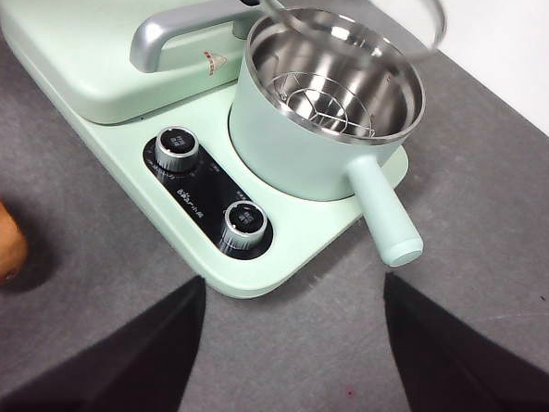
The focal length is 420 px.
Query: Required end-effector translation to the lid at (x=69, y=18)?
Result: 19.1 centimetres to the left, 7.8 centimetres up, 28.1 centimetres forward.
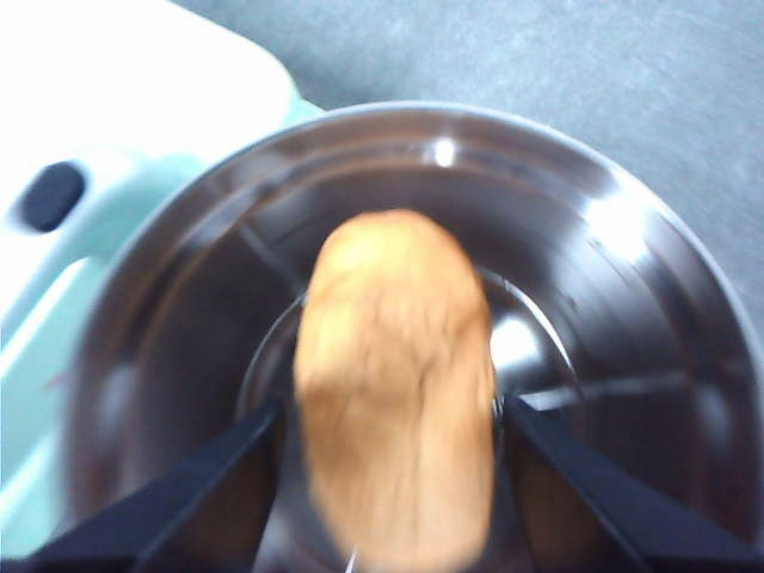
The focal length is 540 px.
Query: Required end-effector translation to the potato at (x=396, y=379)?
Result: 0.0 centimetres to the right, 0.7 centimetres up, 0.4 centimetres forward.
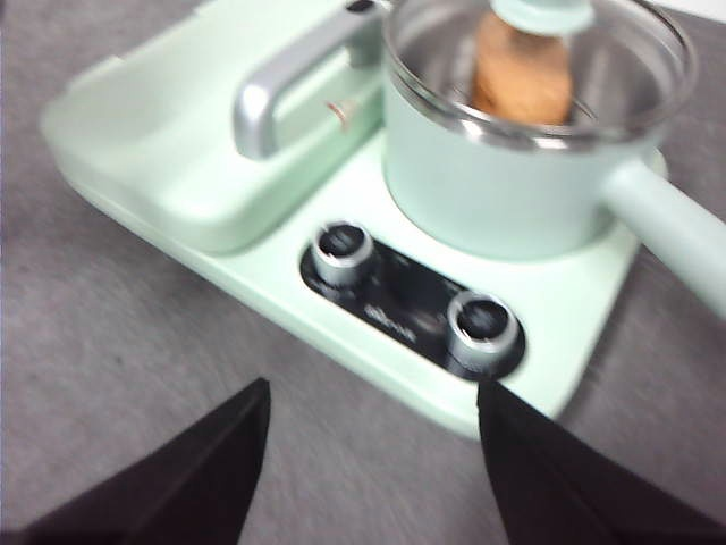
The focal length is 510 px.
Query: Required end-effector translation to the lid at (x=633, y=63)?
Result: 15.2 centimetres to the right, 7.7 centimetres up, 21.8 centimetres forward.
